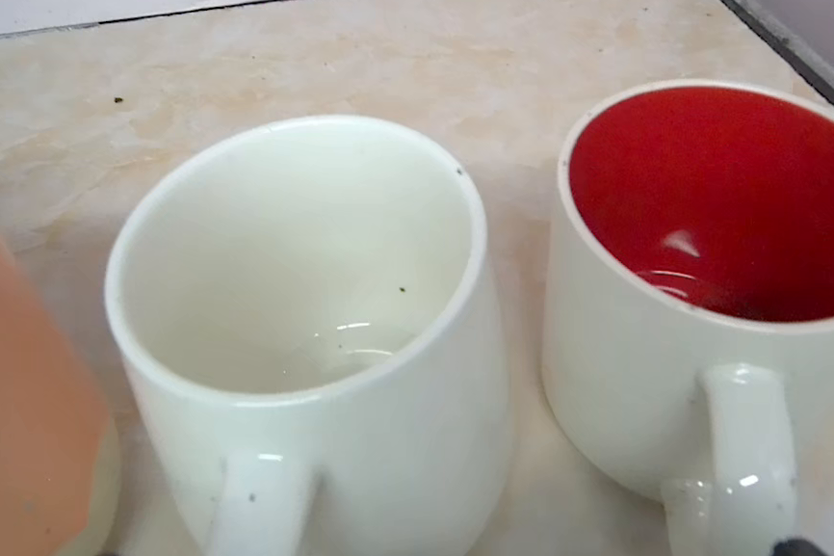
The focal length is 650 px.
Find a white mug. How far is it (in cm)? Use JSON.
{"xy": [742, 230], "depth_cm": 20.3}
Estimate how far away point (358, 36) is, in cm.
37.7
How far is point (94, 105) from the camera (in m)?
0.338
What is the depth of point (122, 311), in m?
0.126
